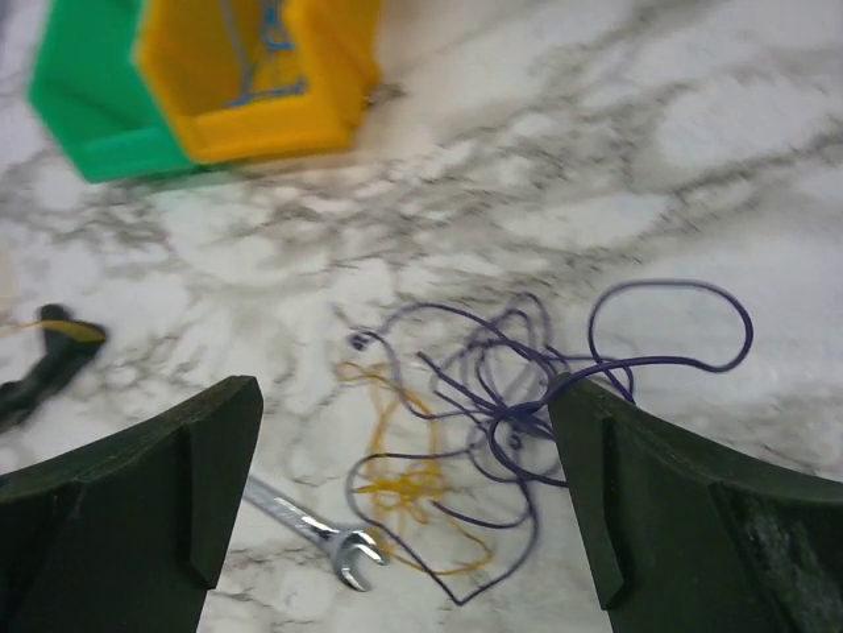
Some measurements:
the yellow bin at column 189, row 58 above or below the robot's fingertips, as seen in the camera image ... above
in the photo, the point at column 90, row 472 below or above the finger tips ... below
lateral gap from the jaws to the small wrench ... left: 3.7cm
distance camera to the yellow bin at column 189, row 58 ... 31.8cm
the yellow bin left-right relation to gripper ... left
